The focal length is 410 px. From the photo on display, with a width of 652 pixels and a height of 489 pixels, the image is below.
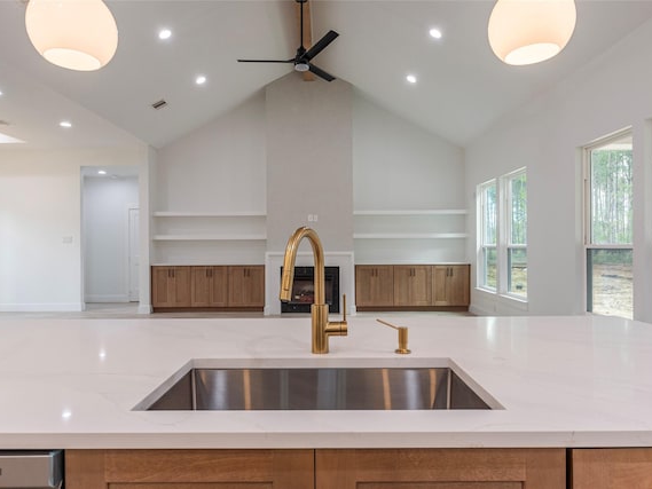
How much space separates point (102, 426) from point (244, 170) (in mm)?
6997

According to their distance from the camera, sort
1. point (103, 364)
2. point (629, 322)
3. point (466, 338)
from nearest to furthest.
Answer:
point (103, 364)
point (466, 338)
point (629, 322)

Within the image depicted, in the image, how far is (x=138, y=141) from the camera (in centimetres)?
655

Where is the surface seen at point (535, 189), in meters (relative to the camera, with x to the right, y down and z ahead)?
(2.39, -0.63, 4.78)

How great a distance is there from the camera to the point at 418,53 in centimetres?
491

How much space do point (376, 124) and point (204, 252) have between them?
386cm

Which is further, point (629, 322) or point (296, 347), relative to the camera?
point (629, 322)

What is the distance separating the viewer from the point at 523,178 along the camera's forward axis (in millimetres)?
5478

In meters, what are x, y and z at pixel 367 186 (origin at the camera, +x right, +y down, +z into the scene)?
(0.75, -1.07, 7.55)

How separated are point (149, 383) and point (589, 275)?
13.9 ft

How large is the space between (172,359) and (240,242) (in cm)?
635

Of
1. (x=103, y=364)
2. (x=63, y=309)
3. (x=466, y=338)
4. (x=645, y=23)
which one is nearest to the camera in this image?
(x=103, y=364)

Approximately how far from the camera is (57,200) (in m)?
7.04

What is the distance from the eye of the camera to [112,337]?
4.36 feet

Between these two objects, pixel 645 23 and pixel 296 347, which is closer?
pixel 296 347

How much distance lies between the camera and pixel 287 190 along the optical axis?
22.4 feet

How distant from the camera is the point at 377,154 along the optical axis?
7.53 metres

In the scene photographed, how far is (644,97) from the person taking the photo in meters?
3.10

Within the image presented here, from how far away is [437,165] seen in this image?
24.6 feet

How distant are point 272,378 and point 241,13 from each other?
4795 millimetres

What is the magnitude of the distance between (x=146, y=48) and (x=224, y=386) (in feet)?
14.6

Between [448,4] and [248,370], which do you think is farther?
[448,4]

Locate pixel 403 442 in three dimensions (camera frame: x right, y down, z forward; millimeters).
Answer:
(123, 315, 660)
